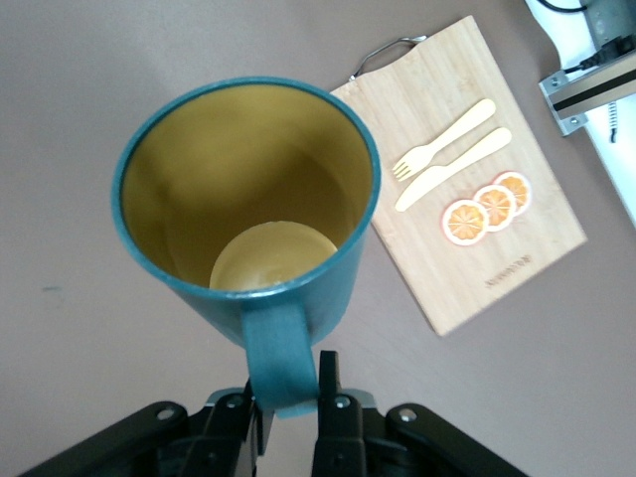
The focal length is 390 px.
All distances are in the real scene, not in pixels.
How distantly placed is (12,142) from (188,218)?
39.9 centimetres

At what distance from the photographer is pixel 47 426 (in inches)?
17.25

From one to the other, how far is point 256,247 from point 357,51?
366 millimetres

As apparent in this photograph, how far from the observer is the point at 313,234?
0.21 m

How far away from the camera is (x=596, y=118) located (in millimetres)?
521

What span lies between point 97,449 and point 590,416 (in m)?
0.65

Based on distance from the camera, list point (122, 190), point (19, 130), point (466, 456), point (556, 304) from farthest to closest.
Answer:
point (556, 304) > point (19, 130) > point (122, 190) > point (466, 456)

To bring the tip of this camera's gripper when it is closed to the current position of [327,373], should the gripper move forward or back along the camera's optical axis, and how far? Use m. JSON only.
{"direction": "back", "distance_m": 0.024}

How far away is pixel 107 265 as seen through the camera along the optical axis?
1.447 feet

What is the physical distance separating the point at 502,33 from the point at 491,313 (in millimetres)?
368

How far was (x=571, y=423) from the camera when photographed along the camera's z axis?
21.10 inches

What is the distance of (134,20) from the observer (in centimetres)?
43.5

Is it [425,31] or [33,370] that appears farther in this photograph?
[425,31]

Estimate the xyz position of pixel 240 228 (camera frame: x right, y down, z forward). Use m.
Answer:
(-0.042, -0.008, 0.204)

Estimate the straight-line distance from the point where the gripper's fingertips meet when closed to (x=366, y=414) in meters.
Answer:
0.05

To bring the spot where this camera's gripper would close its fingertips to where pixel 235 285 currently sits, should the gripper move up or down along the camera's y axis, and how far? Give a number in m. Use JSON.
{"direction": "up", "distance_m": 0.040}

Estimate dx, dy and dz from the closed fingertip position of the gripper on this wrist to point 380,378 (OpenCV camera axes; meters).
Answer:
(0.086, 0.112, 0.330)

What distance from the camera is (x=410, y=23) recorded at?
1.580ft

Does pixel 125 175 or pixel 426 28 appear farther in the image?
pixel 426 28

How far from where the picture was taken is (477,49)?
47.8cm

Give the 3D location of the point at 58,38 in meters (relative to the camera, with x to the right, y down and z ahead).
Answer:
(-0.292, -0.227, 0.424)

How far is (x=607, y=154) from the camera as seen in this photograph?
526 mm

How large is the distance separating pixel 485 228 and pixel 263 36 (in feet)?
1.18

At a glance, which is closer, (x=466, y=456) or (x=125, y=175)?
(x=466, y=456)

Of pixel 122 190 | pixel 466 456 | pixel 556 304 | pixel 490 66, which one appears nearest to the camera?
pixel 466 456

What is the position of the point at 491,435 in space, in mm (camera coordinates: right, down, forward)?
(231, 262, 519)

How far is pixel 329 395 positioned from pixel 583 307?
54.6cm
